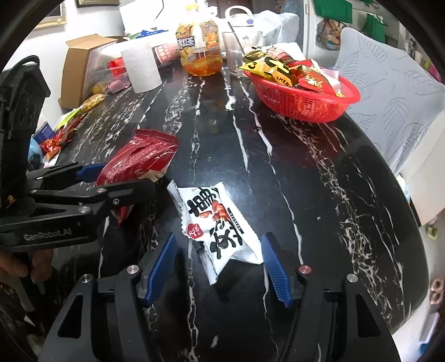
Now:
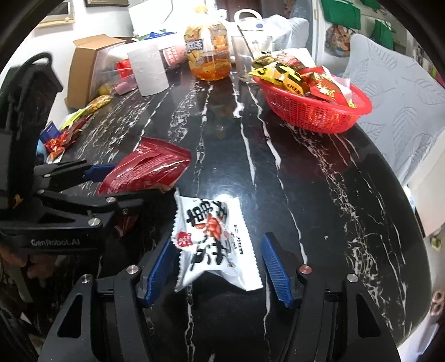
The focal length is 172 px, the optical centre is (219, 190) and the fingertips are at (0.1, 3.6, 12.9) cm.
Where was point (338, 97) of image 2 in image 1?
[325, 87]
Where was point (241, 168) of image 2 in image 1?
[235, 156]
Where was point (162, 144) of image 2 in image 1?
[153, 134]
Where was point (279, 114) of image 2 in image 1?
[269, 105]
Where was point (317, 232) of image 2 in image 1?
[310, 213]
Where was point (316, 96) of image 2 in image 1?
[304, 87]
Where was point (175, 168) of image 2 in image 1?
[165, 154]
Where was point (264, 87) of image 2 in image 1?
[254, 80]
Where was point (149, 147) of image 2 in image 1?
[142, 138]
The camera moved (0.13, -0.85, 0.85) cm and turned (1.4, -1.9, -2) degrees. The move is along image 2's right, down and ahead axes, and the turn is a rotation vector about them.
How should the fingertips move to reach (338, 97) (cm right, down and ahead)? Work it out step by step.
In image 1: (325, 87)
Lens distortion: too large to triangulate
Depth: about 13.7 cm
Right of the camera: about 13.4 cm
Down from the camera: about -10.4 cm
From the fingertips = (right, down, depth) - fingertips = (13.4, -10.4, 13.7) - (0.1, 3.6, 12.9) = (13.3, -14.0, 0.8) cm
Between the fingers? no
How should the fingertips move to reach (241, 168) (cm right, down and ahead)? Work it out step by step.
In image 1: (235, 156)
Lens distortion: small
Without the rotation = (235, 156) rotated by (-1.4, 1.9, 2) degrees = (242, 161)
Parallax in y = 161 - 168 = -7 px, too small to triangulate
Depth: about 17.1 cm
Right of the camera = (x - centre x) * depth / focal length = (241 - 219) * 17.1 / 172 = 2.2 cm
Down from the camera = (y - centre y) * depth / focal length = (168 - 190) * 17.1 / 172 = -2.2 cm
From the fingertips = (right, down, depth) - fingertips = (2.2, -2.2, 17.1) - (0.1, 3.6, 12.9) = (2.1, -5.8, 4.2) cm
Between the fingers? no
